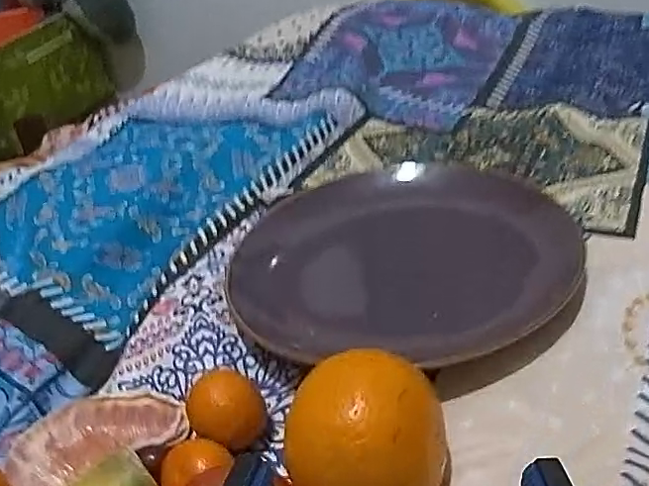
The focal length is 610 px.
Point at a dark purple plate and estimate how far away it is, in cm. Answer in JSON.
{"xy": [424, 262], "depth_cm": 34.0}
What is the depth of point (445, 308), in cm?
30.8
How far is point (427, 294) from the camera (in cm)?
32.0
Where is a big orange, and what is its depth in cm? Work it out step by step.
Pixel: (364, 432)
Opposite edges: (285, 439), (445, 439)
Size in the image = 445 − 285 = 160 px
Real size ≈ 5.7 cm
Distance from the camera = focal length × real size / size in the image = 610 × 5.7 / 160 = 21.7 cm
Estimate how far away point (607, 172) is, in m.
0.404
